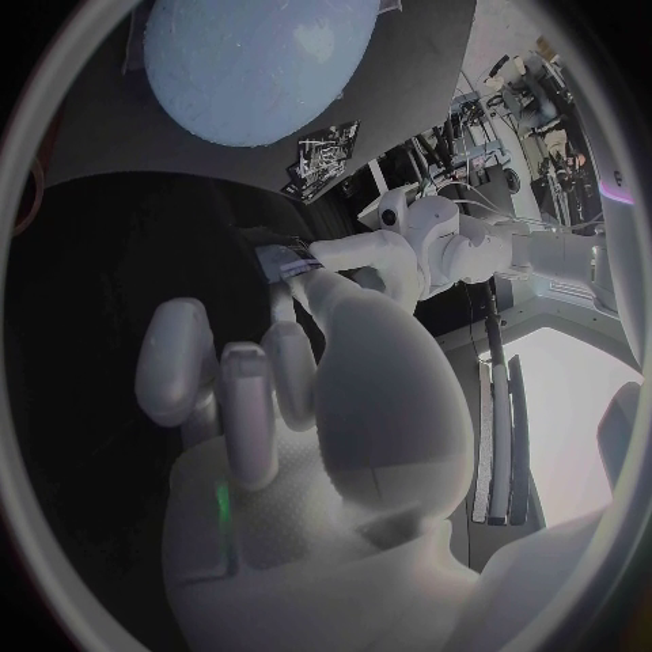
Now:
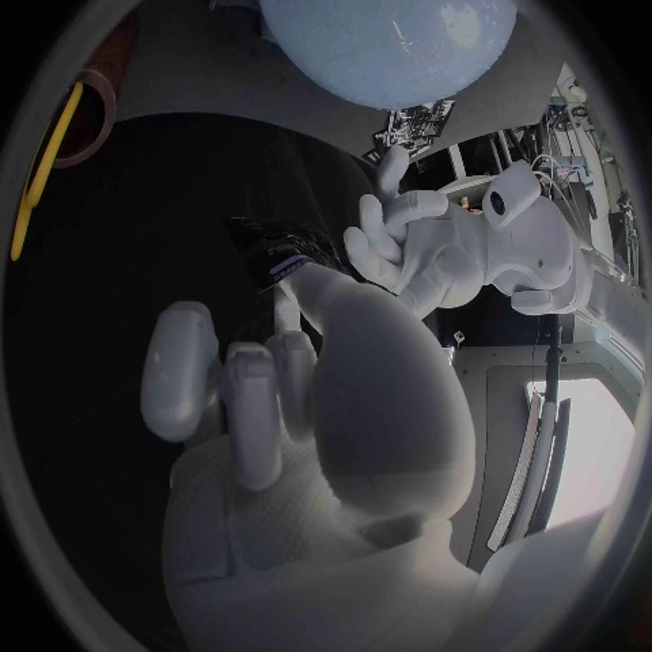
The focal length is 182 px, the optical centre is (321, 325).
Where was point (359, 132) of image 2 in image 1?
[273, 168]
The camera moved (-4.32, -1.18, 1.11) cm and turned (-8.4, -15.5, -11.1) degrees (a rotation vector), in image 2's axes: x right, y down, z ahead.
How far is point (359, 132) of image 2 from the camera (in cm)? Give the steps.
In image 1: (273, 168)
Lens distortion: too large to triangulate
Depth ≈ 34.2 cm
